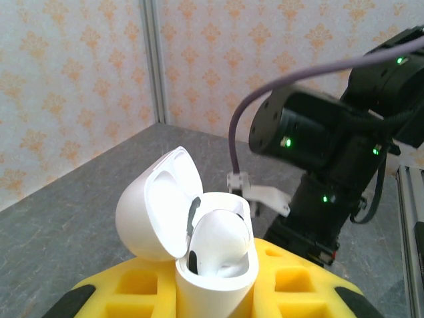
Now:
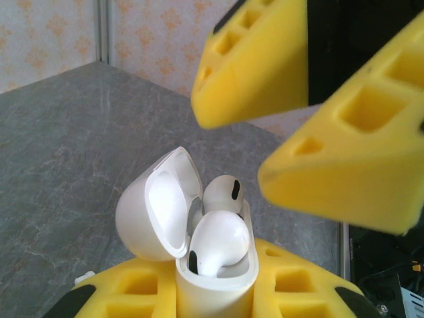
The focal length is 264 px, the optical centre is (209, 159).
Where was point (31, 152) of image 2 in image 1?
[113, 201]
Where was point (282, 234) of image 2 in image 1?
[338, 253]
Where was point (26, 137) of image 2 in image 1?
[109, 190]
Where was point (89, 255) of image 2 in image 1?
hidden
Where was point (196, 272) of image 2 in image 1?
moved
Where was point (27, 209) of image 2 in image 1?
[114, 245]
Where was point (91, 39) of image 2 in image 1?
[150, 106]
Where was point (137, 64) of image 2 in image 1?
[188, 119]
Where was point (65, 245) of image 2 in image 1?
hidden
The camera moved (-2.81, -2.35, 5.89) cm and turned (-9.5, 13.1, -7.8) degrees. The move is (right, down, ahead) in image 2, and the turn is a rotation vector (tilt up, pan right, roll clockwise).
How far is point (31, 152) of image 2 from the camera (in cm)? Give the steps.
In image 1: (113, 201)
Lens distortion: small
Without the rotation = (113, 201) rotated by (9.5, -13.1, 7.8) degrees = (36, 140)
Parallax in y = 140 - 152 = -12 px
Pixels from centre = 140 - 159 = -19 px
Depth = (focal length × move down - pixels from centre × move ahead) / parallax = (264 × (-2.35) - (-19) × 5.89) / (-12) = (-620.4 - (-111.91)) / (-12) = -508.49 / (-12) = 42.4 cm
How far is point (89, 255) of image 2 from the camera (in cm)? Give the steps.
In image 1: hidden, so can't triangulate
Depth by eye ≈ 32.8 cm
